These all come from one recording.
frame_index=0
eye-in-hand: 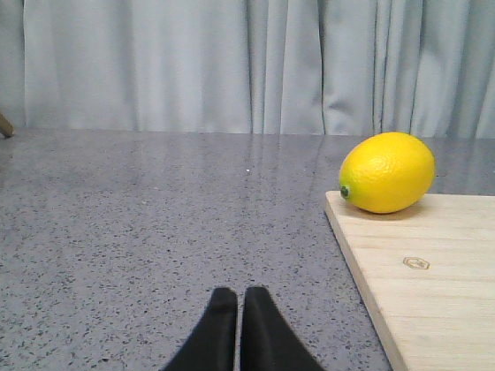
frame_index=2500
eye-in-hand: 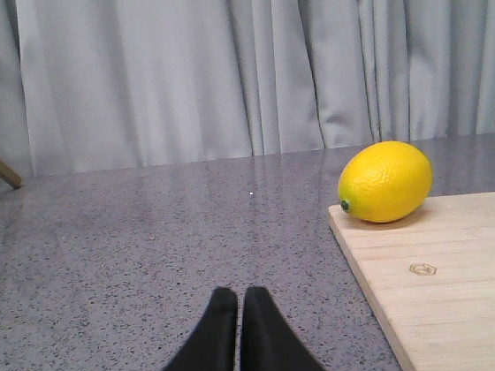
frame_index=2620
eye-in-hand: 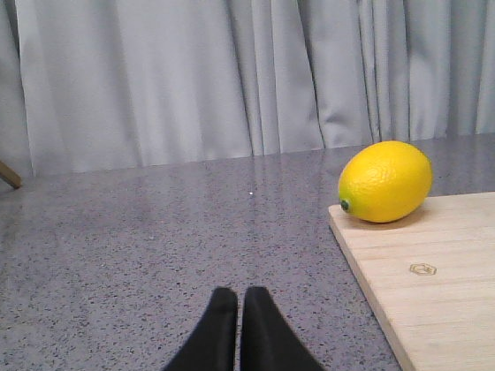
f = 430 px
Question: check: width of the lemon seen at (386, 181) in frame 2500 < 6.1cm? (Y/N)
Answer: N

